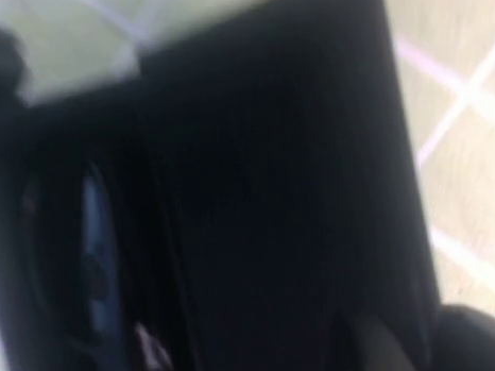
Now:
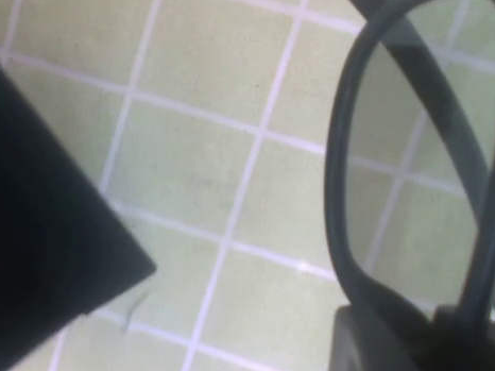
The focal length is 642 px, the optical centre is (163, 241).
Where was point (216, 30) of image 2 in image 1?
out of view
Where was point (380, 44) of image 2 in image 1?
out of view
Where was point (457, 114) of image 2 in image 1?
out of view
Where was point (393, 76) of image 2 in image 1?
out of view
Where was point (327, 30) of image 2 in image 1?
out of view
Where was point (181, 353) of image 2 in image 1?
out of view
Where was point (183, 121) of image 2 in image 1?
out of view
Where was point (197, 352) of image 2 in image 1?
out of view
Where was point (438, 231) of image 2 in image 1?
out of view
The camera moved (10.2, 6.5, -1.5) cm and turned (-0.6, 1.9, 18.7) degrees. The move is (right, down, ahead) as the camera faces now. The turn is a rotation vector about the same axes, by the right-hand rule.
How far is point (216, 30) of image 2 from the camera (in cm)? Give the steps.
In image 1: out of view, so can't triangulate
Depth ~ 22.2 cm
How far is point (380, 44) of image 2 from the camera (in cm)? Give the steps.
In image 1: out of view, so can't triangulate
Depth ~ 20.7 cm
